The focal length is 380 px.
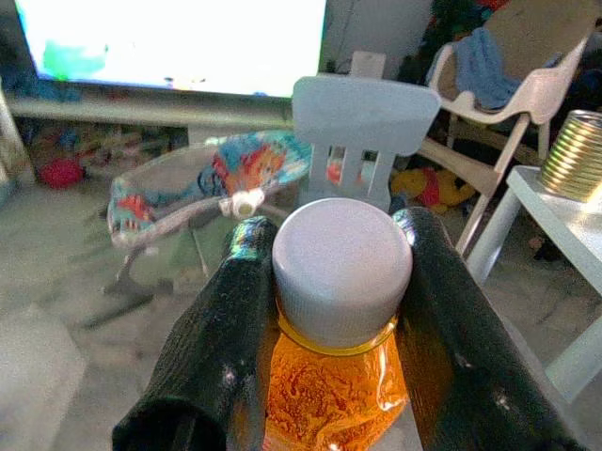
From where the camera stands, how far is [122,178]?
1220 mm

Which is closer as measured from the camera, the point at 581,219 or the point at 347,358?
the point at 347,358

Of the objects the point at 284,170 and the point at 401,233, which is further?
the point at 284,170

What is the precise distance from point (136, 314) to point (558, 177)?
3.675ft

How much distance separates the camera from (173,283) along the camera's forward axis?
3.688 feet

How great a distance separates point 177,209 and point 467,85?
1.03 m

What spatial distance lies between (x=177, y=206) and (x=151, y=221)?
0.409 ft

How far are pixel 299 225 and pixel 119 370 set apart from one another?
100.1 centimetres

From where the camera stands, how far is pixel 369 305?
7.0cm

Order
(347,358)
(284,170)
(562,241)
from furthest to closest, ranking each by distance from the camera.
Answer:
1. (284,170)
2. (562,241)
3. (347,358)

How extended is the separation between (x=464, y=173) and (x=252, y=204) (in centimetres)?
69.9

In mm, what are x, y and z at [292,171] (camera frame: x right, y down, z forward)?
(-27, -148, 1123)

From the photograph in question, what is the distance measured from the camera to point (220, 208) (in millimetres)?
1030

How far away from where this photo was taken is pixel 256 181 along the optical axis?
1.20 meters

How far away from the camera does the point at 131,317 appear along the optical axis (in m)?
1.03

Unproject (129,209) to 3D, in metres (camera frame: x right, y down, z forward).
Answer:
(-0.500, -0.038, 1.113)

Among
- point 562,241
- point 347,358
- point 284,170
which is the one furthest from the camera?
point 284,170

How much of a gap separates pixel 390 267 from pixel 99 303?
3.823 ft

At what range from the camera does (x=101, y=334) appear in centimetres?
98.3

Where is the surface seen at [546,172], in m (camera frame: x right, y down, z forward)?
(0.598, -0.122, 0.933)

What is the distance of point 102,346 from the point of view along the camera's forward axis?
957 millimetres

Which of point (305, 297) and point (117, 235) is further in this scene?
point (117, 235)

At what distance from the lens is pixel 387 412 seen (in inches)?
3.93
